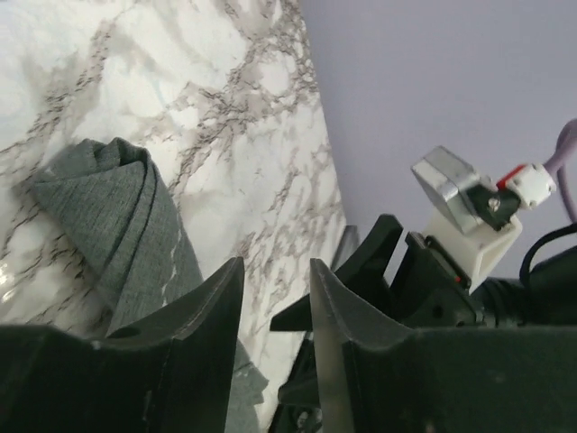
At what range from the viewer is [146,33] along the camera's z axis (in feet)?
0.81

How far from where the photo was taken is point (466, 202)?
185mm

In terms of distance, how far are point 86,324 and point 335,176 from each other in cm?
51.0

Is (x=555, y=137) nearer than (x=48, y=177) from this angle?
No

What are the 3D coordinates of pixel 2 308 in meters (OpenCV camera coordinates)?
(-0.139, 0.042, 0.168)

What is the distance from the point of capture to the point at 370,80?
22.08 inches

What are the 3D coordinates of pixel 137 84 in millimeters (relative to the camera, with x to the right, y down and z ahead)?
(-106, -94, 241)

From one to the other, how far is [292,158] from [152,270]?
310 millimetres

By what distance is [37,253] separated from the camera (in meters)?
0.18

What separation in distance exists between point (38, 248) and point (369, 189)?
0.57 metres

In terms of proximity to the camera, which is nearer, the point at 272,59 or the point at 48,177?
the point at 48,177

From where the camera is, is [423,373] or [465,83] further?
[465,83]

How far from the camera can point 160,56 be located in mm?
260

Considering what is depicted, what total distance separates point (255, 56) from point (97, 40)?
0.20m

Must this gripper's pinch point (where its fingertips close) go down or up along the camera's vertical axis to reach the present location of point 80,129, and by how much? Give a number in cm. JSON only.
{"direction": "up", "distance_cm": 7.2}

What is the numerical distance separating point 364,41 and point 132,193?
469mm

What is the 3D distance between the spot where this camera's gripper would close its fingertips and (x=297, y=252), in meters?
0.35

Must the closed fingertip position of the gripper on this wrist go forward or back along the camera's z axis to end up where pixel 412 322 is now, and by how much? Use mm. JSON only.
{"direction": "forward", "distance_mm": 49}

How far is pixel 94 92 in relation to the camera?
8.33 inches

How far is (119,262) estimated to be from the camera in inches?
7.48

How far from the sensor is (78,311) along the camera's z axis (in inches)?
7.99

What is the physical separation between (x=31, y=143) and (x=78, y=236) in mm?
54

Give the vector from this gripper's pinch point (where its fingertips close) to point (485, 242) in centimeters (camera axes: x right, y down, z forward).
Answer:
(11.2, -0.7, 4.1)

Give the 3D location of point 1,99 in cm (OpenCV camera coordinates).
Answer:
(-13.9, -5.8, 16.8)

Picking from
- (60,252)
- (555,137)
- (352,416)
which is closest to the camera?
(352,416)

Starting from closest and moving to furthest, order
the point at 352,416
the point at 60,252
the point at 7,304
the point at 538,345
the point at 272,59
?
the point at 538,345 < the point at 352,416 < the point at 7,304 < the point at 60,252 < the point at 272,59

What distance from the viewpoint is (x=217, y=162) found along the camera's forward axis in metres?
0.33
